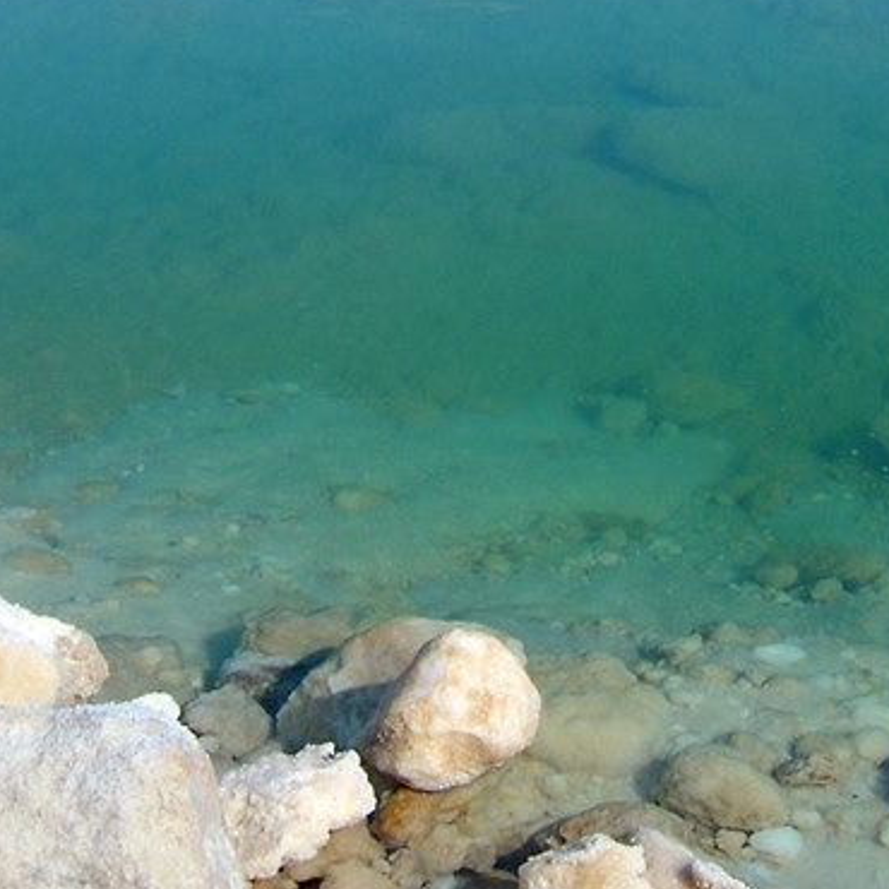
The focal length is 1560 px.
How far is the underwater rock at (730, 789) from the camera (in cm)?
421.3
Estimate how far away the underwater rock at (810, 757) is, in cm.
439.1
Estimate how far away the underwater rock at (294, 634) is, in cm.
496.5
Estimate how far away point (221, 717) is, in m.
4.47
